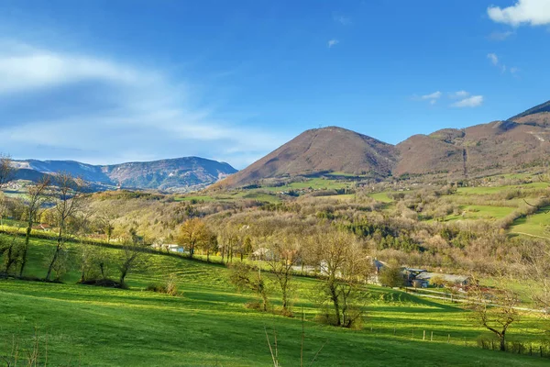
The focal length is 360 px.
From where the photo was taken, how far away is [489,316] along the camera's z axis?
41.2 m

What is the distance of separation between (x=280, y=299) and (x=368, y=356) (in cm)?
3036

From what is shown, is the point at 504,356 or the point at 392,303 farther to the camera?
the point at 392,303

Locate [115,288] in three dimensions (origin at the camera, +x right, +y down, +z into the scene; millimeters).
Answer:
(-21717, 14332, 48812)

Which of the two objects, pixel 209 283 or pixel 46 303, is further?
pixel 209 283

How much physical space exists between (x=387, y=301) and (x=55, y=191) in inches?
2642

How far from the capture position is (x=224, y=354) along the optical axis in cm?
2105

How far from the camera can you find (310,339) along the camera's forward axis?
3070 cm

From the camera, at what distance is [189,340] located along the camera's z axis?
22.8 metres

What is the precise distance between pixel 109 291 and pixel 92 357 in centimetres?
3204

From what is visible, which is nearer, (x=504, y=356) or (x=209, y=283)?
(x=504, y=356)

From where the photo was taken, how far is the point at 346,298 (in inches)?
1645

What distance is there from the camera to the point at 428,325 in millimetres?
53500

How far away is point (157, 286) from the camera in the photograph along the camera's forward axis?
51656mm

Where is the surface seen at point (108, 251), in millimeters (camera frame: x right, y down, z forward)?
(-35605, 14615, 76500)

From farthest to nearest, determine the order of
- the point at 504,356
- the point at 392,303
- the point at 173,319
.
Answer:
1. the point at 392,303
2. the point at 504,356
3. the point at 173,319

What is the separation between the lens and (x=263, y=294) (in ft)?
149

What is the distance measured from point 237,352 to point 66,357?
33.8 feet

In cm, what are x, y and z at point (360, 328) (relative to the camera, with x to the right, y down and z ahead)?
(1000, 1696, 4172)

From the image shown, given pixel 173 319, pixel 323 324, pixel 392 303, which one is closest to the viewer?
pixel 173 319

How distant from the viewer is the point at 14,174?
51.0m

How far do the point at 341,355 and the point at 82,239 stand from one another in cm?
6051

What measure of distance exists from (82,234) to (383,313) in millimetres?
55678
